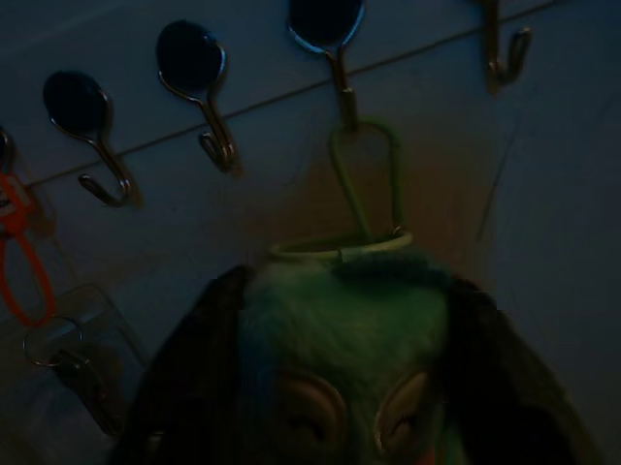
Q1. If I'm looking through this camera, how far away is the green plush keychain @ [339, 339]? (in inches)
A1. The depth is 3.0 inches.

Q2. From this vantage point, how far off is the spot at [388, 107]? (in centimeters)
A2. Estimated at 10.4 centimeters.

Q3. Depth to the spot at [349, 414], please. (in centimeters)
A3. 7.6 centimeters or so.

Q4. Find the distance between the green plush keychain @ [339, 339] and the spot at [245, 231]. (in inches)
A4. The distance is about 2.4 inches.

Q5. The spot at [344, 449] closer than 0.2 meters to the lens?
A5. Yes

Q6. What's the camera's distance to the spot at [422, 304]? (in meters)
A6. I'd estimate 0.084 meters.

